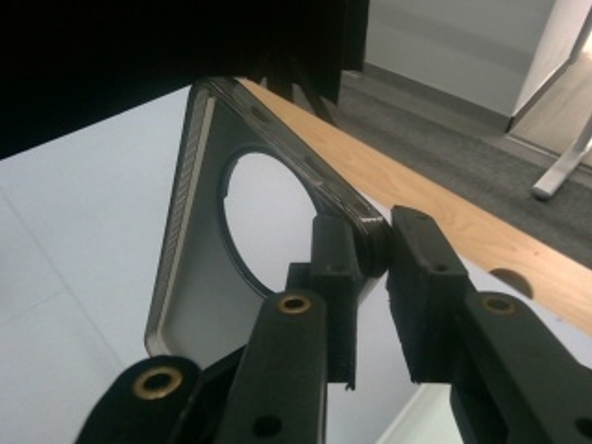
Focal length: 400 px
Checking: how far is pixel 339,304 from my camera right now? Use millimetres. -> About 77 mm
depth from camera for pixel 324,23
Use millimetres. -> About 1369 mm
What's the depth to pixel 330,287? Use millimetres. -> About 77 mm
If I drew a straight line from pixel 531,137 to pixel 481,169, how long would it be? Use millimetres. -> About 347 mm
